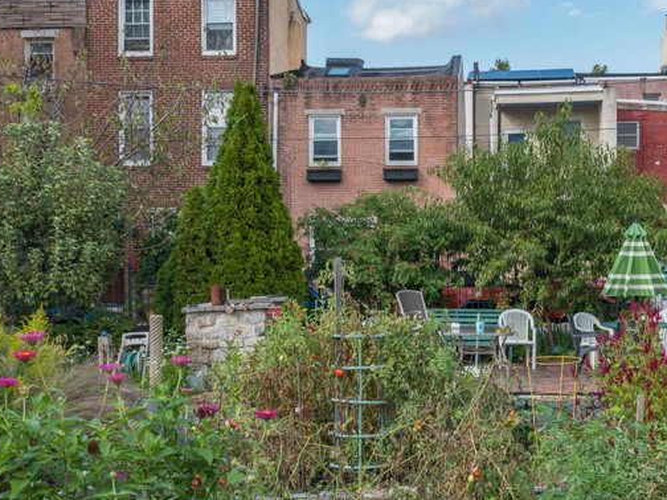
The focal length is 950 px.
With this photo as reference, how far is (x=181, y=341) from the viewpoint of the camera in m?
13.0

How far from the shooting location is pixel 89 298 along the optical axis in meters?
14.1

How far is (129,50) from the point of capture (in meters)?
24.6

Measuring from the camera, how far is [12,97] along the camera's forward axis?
752 inches

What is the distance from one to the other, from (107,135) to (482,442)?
1777 centimetres

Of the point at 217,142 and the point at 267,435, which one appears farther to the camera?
the point at 217,142

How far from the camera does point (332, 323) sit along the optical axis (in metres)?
6.02

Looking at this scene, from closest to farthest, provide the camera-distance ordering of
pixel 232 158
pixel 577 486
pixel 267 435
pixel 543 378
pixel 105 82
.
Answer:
1. pixel 577 486
2. pixel 267 435
3. pixel 543 378
4. pixel 232 158
5. pixel 105 82

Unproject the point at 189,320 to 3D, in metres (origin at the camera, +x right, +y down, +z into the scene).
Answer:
(-1.64, 0.82, 11.20)

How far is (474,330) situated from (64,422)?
443 inches

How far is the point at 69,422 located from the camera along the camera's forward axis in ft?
11.0

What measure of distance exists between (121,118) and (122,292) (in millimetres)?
4641

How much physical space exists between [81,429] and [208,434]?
0.44 m

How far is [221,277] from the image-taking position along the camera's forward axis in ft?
50.4

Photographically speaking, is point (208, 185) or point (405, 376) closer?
point (405, 376)

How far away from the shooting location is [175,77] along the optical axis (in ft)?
71.2

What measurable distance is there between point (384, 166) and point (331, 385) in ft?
62.0

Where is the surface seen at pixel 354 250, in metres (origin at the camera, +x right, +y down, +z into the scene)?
(0.38, 0.01, 17.38)

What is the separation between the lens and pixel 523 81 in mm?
25038

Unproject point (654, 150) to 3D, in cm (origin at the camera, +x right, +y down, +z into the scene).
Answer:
(900, -281, 2613)

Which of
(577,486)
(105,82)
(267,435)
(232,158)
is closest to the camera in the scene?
(577,486)

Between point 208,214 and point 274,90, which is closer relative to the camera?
point 208,214

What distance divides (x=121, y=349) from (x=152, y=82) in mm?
12707
